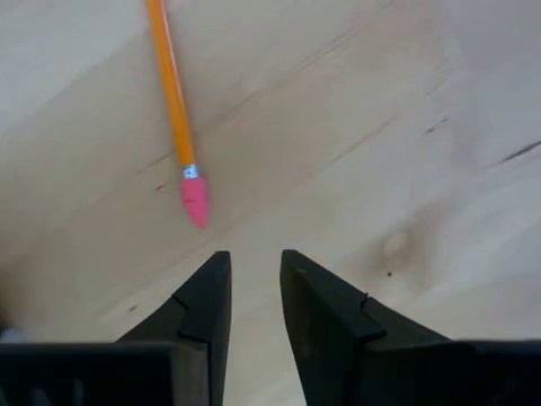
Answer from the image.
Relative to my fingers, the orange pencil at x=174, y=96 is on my left.
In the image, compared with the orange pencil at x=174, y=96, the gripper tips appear lower.
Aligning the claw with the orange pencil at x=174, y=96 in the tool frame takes 29 millimeters to the left and 47 millimeters up.
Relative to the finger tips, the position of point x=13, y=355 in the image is lower.
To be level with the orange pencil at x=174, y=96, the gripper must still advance 64 millimeters.
